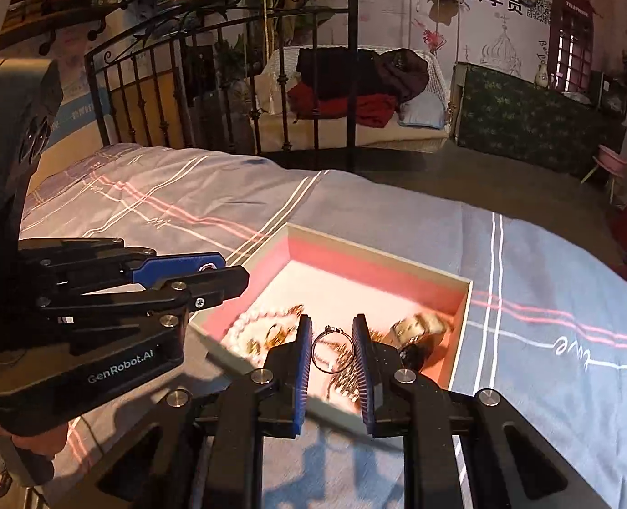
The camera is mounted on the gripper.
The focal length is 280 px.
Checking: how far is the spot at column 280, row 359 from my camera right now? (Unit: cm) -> That's 9.2 centimetres.
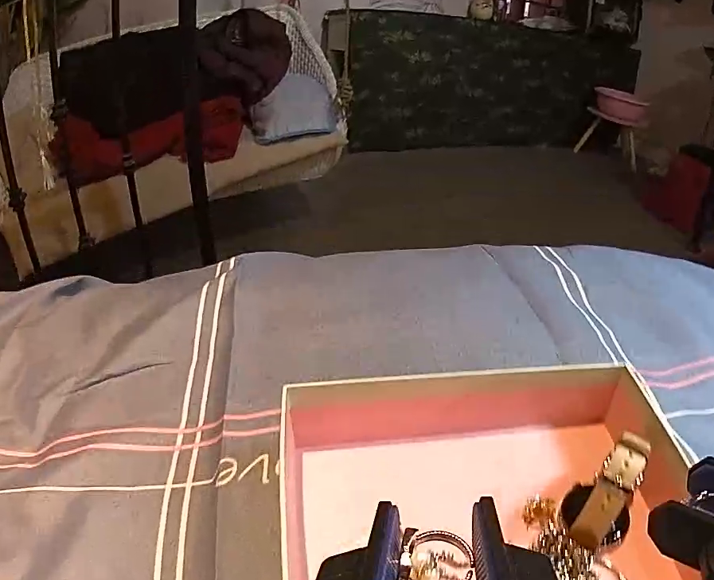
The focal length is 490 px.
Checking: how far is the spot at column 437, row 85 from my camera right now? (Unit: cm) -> That's 232.3 centimetres.
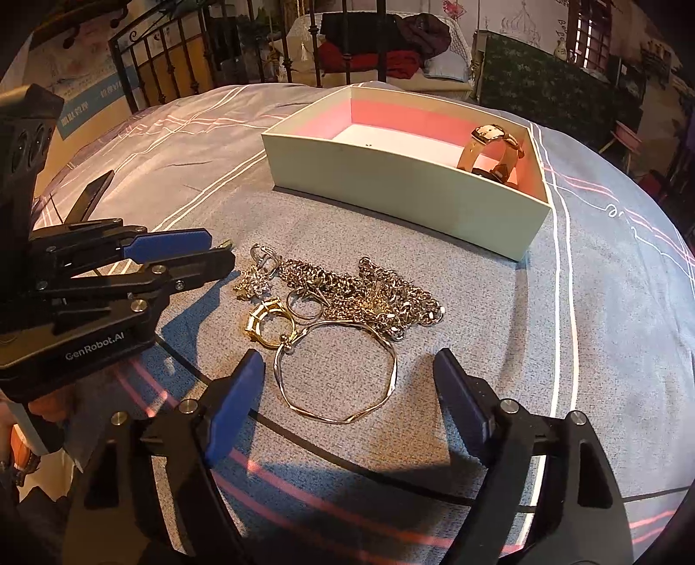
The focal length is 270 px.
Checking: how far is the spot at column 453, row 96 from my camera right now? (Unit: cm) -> That's 108.7 centimetres.
